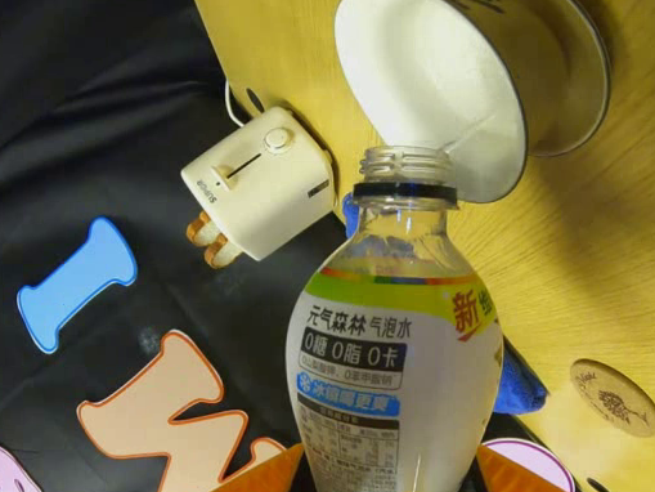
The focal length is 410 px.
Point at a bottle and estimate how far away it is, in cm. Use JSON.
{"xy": [396, 330], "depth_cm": 8.4}
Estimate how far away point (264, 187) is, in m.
0.418
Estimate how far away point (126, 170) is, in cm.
63.8
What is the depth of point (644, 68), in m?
0.098
